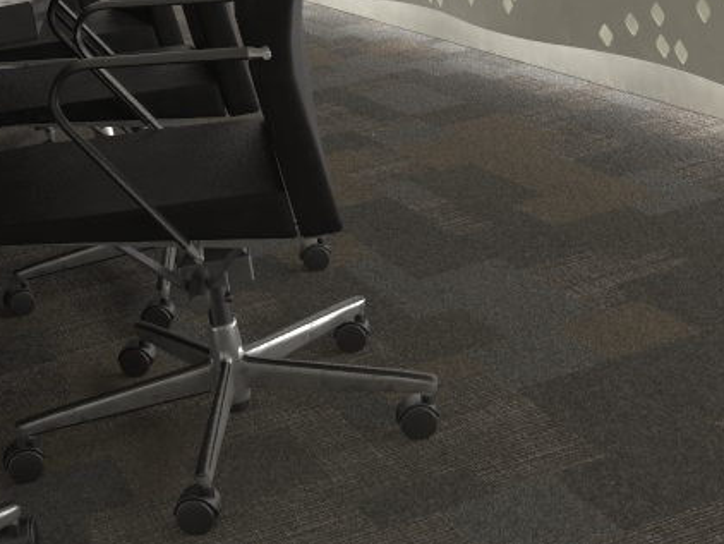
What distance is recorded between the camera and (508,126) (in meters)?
3.36

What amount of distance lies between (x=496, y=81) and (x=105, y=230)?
7.11ft

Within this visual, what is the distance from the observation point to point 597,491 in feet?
5.83

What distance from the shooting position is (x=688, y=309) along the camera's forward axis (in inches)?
88.3

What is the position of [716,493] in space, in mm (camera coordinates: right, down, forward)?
(392, 243, 1742)

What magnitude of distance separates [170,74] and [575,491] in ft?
3.54

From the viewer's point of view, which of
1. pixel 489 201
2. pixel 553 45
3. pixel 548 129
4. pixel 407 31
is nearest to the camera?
pixel 489 201

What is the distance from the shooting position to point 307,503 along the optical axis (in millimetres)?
1849

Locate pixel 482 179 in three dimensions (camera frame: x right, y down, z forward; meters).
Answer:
(0.24, -0.18, 3.01)

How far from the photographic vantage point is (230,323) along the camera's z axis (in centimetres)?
202

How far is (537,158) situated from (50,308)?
105cm

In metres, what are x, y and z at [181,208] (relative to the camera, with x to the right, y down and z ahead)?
(-0.21, -0.07, 1.76)

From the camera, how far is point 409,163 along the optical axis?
10.5 feet

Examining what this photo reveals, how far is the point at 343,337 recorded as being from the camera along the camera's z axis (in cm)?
225

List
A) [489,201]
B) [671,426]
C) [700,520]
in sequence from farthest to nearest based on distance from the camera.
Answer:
[489,201] → [671,426] → [700,520]

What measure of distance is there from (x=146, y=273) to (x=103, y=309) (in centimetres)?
17

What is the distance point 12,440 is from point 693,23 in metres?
1.65

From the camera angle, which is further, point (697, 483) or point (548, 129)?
point (548, 129)

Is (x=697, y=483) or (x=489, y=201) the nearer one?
(x=697, y=483)

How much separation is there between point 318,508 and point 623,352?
1.77 feet

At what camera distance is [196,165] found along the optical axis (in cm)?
189

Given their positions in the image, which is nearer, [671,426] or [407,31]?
[671,426]

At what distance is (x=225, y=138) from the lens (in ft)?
6.64
